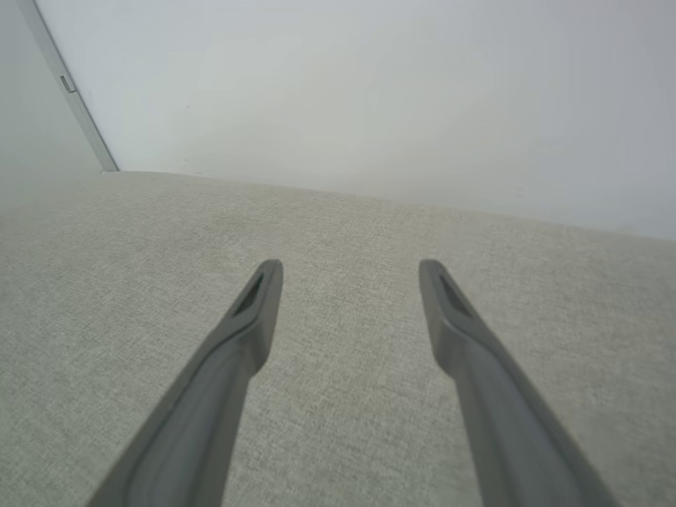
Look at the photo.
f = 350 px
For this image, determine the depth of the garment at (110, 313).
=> No garment visible.
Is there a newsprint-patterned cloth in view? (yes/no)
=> No.
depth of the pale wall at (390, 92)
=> Roughly 446 mm.
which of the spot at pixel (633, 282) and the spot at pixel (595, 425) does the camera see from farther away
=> The spot at pixel (633, 282).
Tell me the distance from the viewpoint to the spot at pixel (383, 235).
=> Roughly 280 mm.
